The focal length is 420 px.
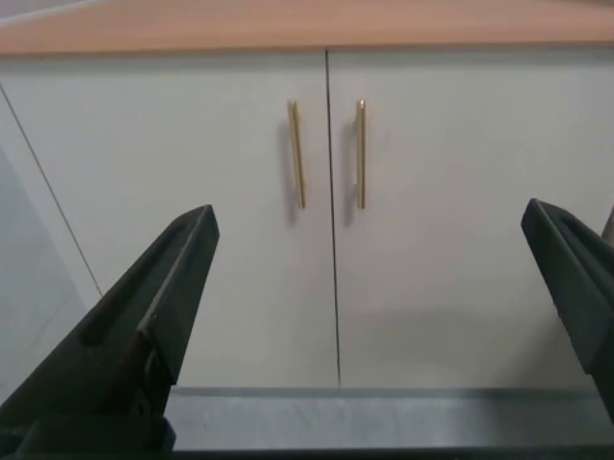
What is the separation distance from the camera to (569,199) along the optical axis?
1.730 feet

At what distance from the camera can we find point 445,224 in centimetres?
56.7

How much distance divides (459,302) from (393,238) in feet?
0.570

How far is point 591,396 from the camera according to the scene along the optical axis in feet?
2.714

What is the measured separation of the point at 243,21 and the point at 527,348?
2.230ft

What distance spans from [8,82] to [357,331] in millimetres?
583

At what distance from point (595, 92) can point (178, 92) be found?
471 millimetres

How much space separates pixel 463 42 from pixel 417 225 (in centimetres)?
24.1

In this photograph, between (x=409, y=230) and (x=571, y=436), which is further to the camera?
(x=571, y=436)

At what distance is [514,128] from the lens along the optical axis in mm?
478

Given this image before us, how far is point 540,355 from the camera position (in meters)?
0.714

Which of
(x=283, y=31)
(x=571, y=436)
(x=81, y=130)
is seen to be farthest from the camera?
(x=571, y=436)

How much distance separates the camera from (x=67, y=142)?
54.2cm

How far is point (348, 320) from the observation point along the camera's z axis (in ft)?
2.286

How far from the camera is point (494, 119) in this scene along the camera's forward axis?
47.4 cm

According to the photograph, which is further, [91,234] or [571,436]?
[571,436]

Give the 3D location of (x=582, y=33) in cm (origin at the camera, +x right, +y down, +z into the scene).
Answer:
(28.2, -20.1, 40.6)

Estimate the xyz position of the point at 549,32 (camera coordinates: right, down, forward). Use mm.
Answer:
(248, -202, 409)

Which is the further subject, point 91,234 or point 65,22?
point 91,234

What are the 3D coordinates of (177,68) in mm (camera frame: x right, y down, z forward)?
(-141, -177, 473)

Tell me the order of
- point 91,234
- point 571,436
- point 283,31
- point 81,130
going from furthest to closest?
point 571,436 → point 91,234 → point 81,130 → point 283,31

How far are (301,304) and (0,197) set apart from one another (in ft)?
1.402

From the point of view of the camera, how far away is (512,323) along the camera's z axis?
26.53 inches
